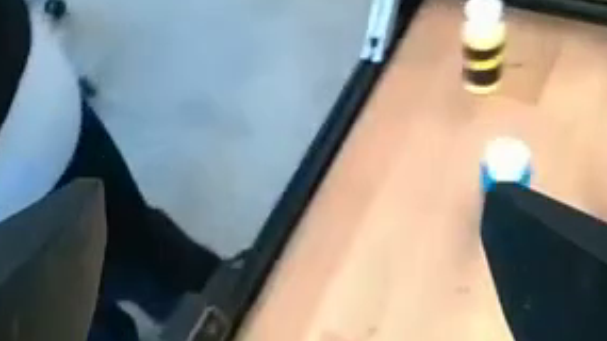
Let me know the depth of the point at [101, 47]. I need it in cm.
195.1cm
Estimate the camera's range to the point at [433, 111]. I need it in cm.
64.8cm
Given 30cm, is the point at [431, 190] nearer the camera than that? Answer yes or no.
No
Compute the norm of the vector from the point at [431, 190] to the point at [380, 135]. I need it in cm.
7.4cm
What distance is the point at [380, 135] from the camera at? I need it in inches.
25.5in
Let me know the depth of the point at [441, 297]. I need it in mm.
558mm
